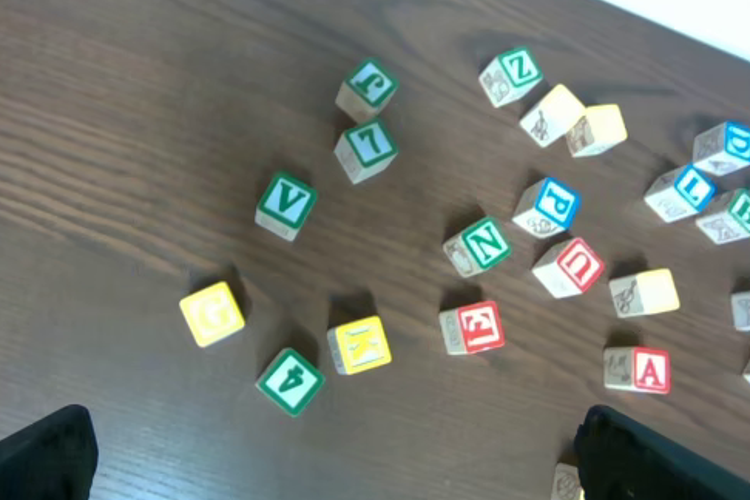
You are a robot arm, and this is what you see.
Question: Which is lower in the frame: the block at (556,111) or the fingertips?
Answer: the fingertips

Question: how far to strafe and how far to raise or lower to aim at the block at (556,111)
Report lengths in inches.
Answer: right: 6.7 in and up: 0.2 in

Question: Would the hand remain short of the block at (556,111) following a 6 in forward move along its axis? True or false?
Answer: true

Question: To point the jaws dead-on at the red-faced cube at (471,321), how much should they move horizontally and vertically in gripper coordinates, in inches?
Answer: right: 3.6 in and down: 4.4 in

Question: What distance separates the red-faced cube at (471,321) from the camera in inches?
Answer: roughly 13.0 in

